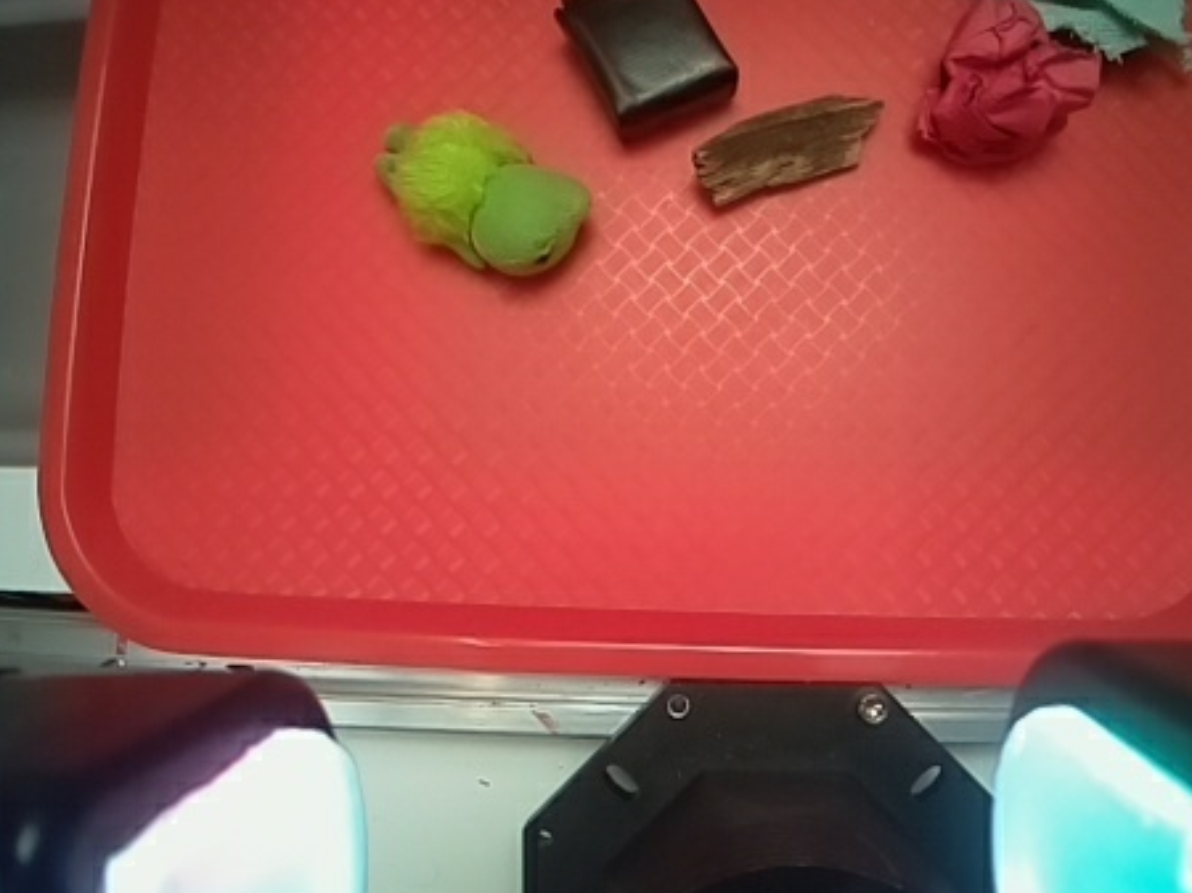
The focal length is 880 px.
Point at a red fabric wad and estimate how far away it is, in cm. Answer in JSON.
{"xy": [1007, 80], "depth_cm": 27.0}
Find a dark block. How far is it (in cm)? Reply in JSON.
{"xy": [647, 38], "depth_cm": 28.1}
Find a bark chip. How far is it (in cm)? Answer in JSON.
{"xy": [788, 147], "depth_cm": 29.2}
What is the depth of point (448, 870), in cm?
27.9
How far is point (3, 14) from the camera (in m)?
0.312
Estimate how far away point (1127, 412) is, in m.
0.286
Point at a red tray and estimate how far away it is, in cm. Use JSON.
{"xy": [631, 637], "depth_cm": 27.3}
